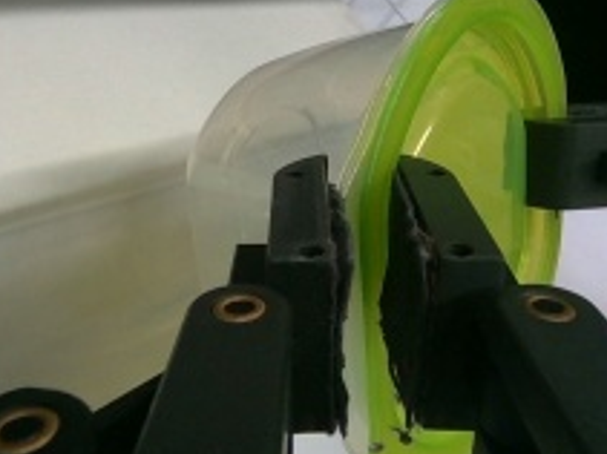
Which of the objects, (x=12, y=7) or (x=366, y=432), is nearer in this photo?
(x=366, y=432)

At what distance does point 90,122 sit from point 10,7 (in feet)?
0.18

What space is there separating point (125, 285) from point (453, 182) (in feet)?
0.45

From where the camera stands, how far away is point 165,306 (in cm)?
21.0

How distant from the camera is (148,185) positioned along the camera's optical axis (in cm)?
22.7

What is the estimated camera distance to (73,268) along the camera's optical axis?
0.653 feet

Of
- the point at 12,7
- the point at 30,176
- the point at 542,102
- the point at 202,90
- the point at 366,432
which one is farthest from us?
the point at 202,90

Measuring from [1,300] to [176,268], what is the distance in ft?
0.19

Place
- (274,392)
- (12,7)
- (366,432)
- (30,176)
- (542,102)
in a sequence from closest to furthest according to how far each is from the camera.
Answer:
(274,392), (366,432), (542,102), (30,176), (12,7)

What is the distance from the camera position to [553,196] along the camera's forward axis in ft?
0.54

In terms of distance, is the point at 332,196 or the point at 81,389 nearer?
the point at 332,196

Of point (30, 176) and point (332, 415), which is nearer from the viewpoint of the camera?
point (332, 415)

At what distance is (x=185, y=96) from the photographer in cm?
25.0

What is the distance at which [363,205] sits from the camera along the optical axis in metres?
0.11

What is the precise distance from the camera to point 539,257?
0.582 ft

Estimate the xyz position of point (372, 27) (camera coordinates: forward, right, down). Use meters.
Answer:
(0.382, 0.043, -0.125)

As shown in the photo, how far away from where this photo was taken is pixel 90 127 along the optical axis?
0.704 ft

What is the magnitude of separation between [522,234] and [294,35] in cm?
18.8

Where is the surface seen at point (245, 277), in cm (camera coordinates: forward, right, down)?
(8.9, -0.8, 0.7)

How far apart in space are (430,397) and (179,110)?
7.33 inches

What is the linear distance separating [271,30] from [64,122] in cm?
13.6

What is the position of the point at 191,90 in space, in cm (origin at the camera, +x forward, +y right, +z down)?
(25.3, -4.6, -5.6)

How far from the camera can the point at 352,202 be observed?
10.7 centimetres
